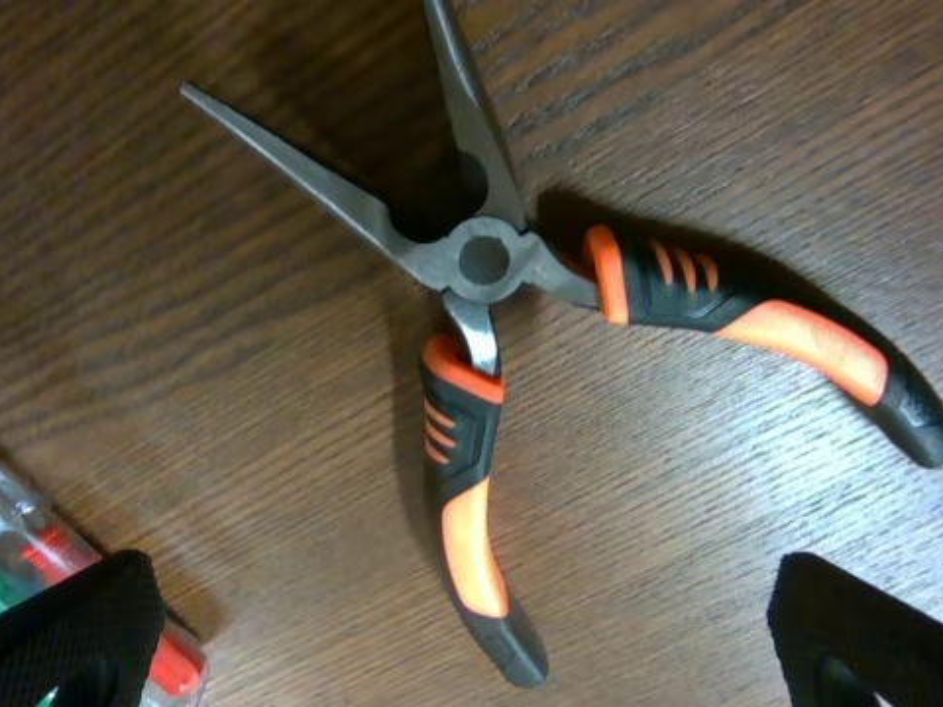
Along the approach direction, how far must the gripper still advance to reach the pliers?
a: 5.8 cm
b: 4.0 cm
b
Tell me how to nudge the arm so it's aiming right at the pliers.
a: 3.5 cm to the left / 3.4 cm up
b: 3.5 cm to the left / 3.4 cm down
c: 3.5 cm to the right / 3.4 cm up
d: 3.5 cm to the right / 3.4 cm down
c
